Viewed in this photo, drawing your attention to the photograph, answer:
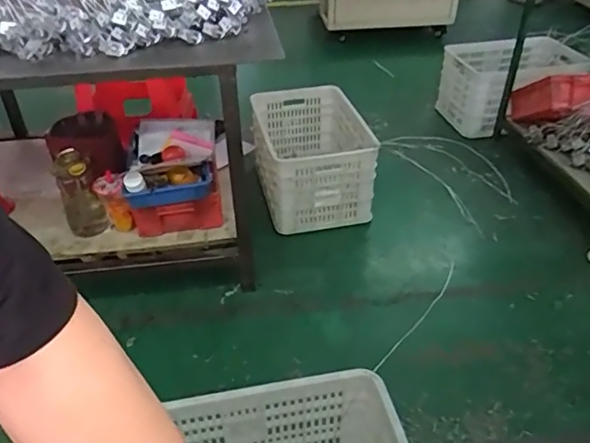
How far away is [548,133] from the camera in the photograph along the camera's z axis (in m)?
1.917

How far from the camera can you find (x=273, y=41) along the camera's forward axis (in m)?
1.144

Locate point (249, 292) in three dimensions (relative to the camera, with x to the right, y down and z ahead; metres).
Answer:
(-0.134, 0.208, 1.513)

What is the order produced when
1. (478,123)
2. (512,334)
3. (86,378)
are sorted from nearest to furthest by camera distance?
(86,378)
(512,334)
(478,123)

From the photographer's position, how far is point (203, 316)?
1.489 metres

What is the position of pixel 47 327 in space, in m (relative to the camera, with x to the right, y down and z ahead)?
(-0.147, 0.063, 0.302)

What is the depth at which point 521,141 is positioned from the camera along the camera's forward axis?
2.064 metres

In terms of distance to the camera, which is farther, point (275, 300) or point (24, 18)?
point (275, 300)

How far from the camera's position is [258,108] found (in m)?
1.845

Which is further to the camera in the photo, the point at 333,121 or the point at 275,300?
the point at 333,121

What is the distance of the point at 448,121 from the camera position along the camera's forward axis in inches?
89.08

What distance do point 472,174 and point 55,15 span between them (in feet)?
4.217

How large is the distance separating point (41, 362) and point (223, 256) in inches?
47.01

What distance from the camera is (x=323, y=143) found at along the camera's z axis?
6.647ft

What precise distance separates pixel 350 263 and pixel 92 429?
1.380 m

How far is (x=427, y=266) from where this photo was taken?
1.632m

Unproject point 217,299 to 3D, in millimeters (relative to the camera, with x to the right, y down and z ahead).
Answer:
(-227, 228, 1502)

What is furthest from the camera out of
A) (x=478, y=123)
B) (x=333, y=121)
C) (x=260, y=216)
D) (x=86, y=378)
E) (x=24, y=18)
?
(x=478, y=123)

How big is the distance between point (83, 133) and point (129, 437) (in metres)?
1.388

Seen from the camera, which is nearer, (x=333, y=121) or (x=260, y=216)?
(x=260, y=216)

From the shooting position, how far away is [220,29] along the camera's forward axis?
3.797ft

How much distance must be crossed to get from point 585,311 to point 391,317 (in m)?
0.530

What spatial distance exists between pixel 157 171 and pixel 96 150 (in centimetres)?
25.2
